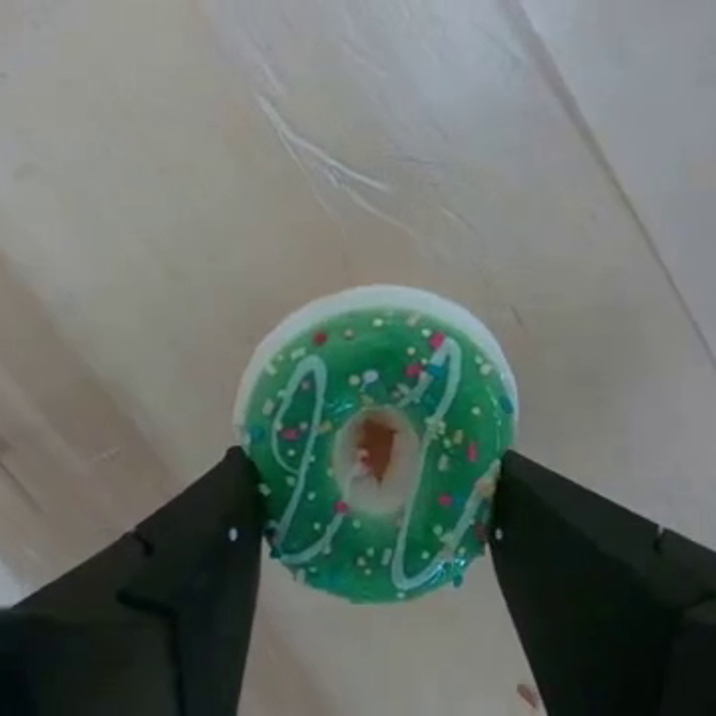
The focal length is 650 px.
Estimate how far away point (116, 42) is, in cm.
10.6
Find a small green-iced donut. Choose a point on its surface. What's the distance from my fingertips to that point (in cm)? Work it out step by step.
Where the fingertips would meet: pixel (374, 472), depth ≈ 10.9 cm
Small green-iced donut: pixel (378, 388), depth ≈ 9.6 cm
Forward = object depth − fingertip depth = 9.6 − 10.9 = -1.3 cm
Right of the fingertips ≈ -0.1 cm
Down from the fingertips ≈ -1.5 cm
Distance = √(forward² + right² + down²) = √((-1.3)² + (-0.1)² + (-1.5)²) = 2.0 cm
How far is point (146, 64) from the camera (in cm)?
10.6
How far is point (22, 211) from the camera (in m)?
0.112
